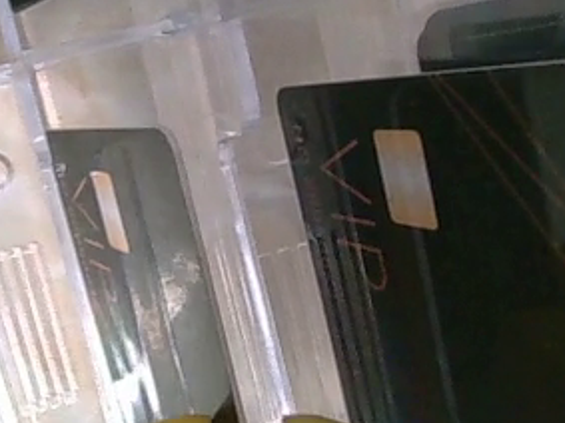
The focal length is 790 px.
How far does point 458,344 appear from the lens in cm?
7.9

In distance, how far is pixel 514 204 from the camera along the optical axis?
0.233 ft

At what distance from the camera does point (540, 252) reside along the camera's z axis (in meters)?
0.070

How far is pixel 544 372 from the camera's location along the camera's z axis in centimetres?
7.3

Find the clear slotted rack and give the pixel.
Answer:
(4, 208)

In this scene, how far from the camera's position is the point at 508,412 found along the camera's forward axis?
0.253 ft

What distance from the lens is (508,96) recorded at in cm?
6.9
